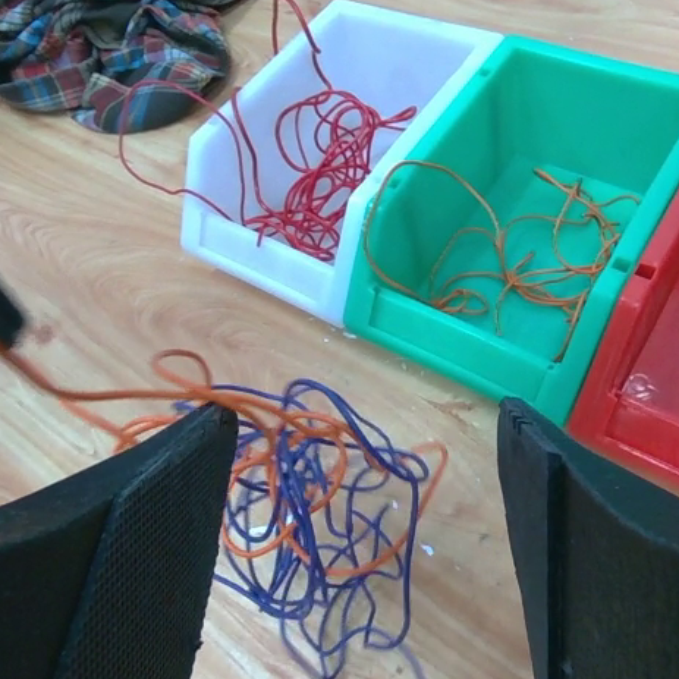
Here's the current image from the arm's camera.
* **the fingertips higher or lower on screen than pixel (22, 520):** higher
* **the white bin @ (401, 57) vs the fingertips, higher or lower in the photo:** higher
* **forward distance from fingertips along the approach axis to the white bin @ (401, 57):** 300 millimeters
